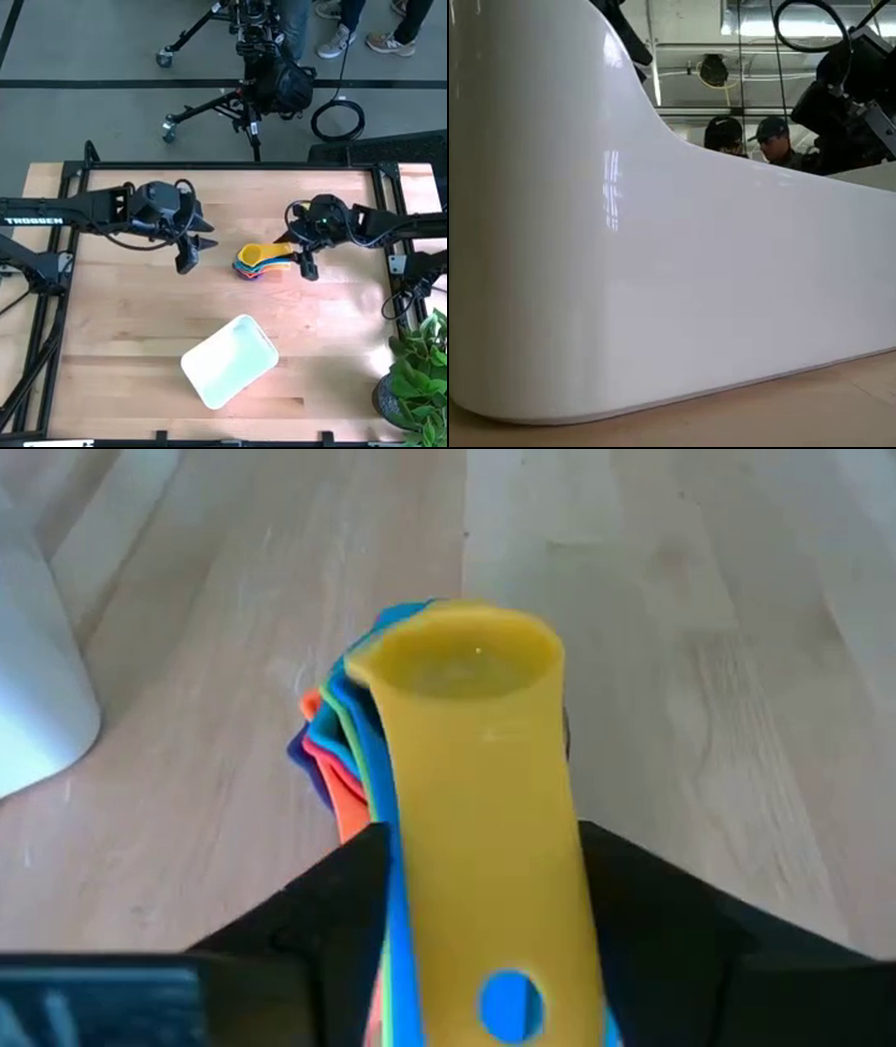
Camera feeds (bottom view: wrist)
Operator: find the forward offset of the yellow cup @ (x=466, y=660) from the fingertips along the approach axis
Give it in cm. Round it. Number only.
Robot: 2
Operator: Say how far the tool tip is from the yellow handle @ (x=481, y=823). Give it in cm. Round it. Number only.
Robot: 2
